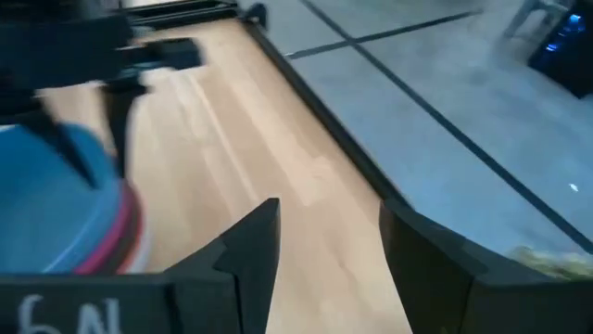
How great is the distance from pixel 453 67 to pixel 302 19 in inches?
47.50

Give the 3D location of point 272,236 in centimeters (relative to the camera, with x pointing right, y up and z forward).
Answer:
(-0.8, -2.2, 9.8)

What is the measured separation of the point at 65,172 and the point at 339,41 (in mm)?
2295

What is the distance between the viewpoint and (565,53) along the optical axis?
2098mm

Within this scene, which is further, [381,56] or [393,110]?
[381,56]

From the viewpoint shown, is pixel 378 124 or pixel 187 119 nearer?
pixel 187 119

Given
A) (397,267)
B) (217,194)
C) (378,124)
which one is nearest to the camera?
(397,267)

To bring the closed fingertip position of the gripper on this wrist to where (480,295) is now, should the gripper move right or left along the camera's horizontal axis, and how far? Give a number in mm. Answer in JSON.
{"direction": "right", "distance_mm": 23}

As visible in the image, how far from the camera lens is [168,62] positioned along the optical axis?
0.22m

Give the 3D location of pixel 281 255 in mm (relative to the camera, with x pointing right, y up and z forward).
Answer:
(-17, -102, 352)

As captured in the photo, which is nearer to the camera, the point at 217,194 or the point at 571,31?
the point at 217,194

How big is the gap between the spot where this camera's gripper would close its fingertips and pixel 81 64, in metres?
0.14

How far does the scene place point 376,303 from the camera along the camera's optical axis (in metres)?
0.33

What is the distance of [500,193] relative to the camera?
4.951ft

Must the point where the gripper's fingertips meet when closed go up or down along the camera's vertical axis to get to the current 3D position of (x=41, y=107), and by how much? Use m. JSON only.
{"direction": "up", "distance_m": 0.056}

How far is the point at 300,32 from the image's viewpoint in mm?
2296

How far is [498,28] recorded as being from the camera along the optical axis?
267.0cm

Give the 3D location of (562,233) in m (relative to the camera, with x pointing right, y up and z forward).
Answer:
(1.248, -0.306, 1.401)

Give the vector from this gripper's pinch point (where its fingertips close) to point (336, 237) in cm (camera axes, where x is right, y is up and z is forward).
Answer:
(3.9, -6.8, 26.3)

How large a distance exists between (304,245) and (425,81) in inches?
79.28

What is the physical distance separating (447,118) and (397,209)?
1.97m

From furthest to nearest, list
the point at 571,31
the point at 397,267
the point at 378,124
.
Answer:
the point at 571,31 > the point at 378,124 > the point at 397,267

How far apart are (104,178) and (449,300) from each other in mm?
250

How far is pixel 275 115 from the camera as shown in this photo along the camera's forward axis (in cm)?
49.7

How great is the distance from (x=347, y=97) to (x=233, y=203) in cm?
158.4

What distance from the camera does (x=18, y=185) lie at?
229mm

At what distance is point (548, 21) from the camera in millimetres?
2656
